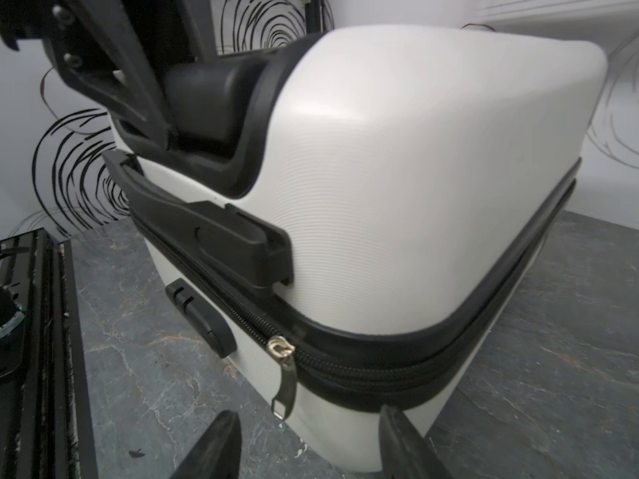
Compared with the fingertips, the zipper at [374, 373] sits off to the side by 25 mm right.
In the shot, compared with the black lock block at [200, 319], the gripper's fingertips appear lower.
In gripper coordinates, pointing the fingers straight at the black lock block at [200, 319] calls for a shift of 74 mm left and 32 mm down.
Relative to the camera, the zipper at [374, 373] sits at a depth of 116 mm.
